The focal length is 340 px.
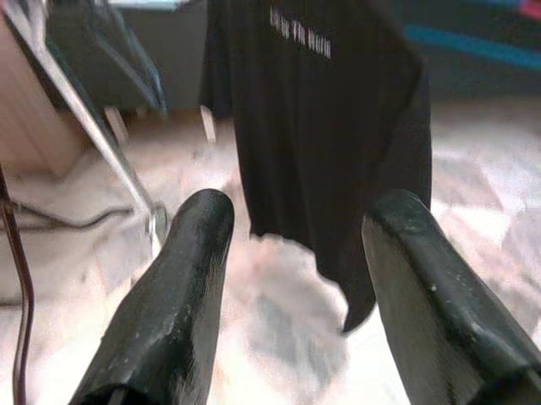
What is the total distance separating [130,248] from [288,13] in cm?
83.8

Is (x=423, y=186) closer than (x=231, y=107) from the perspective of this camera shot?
Yes

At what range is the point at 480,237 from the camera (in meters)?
0.955

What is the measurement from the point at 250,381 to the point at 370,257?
2.340ft

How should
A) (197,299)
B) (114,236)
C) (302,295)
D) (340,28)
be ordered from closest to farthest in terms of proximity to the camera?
(197,299) → (340,28) → (302,295) → (114,236)

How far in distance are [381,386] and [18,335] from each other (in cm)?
84.5

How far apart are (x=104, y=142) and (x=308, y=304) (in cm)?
57.9

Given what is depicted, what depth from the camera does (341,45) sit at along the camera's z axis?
31.7 cm

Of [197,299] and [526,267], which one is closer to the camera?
[197,299]

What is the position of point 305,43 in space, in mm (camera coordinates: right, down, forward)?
(35, -165, 346)

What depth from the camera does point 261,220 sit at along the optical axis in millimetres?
649

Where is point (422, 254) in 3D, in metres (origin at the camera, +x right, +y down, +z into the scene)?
(0.032, 0.011, 0.071)

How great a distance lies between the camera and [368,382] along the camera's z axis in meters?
0.694

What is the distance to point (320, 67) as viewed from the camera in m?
0.351

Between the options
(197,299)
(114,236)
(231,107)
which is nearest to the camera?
(197,299)

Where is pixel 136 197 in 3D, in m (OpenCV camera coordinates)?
(-0.243, -0.011, 0.612)

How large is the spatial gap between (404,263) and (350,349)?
0.753 m

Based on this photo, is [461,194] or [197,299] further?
[461,194]

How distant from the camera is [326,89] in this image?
36.2 cm

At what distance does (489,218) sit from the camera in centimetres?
100.3

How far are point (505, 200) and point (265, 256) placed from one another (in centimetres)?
77.2

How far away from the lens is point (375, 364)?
71.9 cm

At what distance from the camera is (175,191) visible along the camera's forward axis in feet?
3.804
